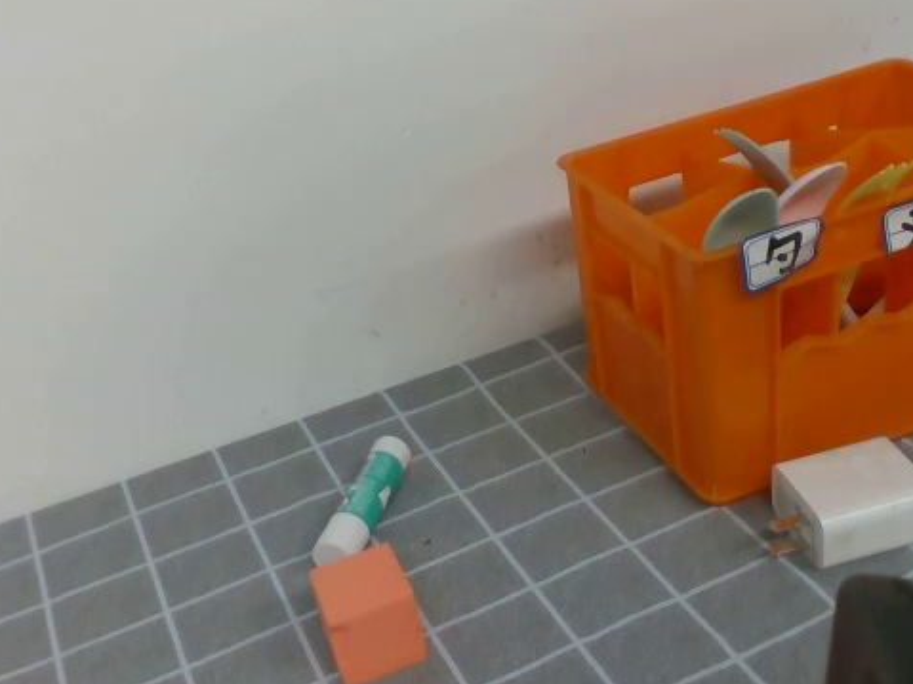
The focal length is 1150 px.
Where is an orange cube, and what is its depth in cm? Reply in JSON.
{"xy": [363, 591], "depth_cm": 46.4}
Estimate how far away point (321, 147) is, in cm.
58.3
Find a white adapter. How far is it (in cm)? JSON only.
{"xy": [858, 500], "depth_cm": 48.3}
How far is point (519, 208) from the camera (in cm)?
64.6
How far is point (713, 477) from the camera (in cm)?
52.3
